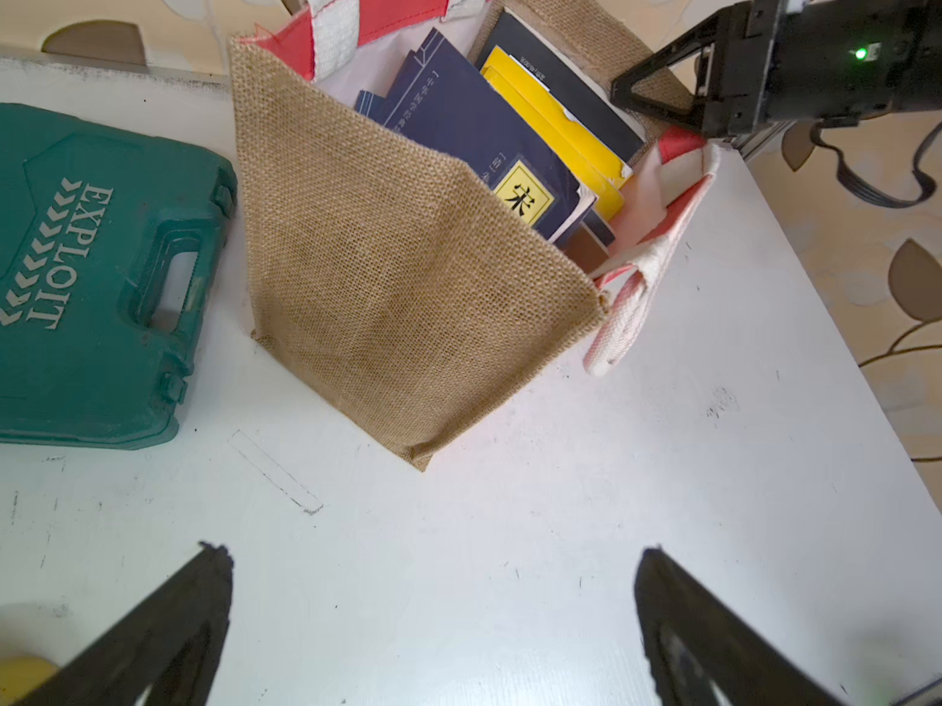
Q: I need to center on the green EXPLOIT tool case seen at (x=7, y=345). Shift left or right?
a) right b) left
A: b
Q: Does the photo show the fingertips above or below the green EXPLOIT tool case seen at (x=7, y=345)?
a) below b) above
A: a
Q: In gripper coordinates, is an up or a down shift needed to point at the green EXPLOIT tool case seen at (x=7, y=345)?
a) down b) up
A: a
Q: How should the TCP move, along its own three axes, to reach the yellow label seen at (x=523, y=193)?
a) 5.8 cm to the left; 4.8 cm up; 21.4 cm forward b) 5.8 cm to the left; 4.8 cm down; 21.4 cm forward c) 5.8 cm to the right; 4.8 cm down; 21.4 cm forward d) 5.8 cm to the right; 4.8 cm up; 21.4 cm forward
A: d
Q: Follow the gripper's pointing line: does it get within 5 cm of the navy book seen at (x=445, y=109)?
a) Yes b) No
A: b
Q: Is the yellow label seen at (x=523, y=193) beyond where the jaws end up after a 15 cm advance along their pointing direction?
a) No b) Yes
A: b
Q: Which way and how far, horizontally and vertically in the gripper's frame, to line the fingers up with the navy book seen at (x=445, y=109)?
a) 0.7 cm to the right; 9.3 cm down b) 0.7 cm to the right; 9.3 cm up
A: b
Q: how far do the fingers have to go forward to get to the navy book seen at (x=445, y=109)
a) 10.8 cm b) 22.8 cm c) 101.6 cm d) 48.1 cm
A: b
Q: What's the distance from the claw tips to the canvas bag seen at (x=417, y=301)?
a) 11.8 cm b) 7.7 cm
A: a
